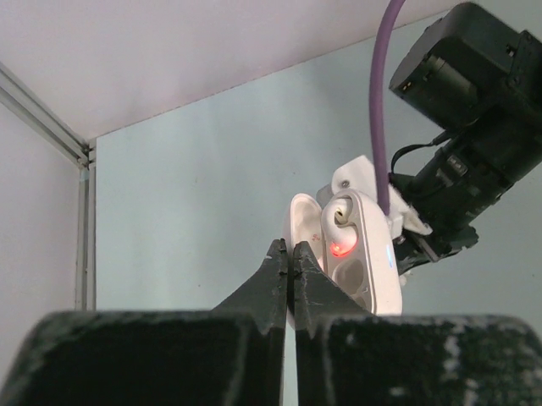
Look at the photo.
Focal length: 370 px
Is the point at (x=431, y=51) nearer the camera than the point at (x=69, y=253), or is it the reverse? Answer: the point at (x=431, y=51)
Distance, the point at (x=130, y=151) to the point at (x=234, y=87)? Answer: roughly 21.0 centimeters
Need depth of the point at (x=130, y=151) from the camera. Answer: Roughly 63.3 centimeters.
